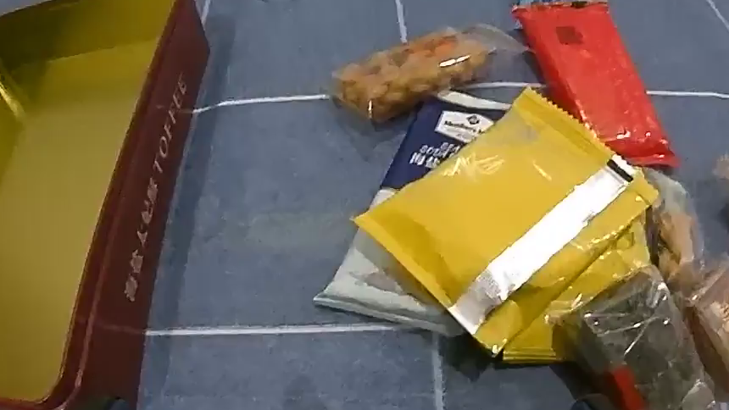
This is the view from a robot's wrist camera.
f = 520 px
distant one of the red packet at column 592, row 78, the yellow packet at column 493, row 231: The red packet
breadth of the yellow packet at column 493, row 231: 6.4 cm
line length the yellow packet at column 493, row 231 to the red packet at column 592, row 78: 12.2 cm
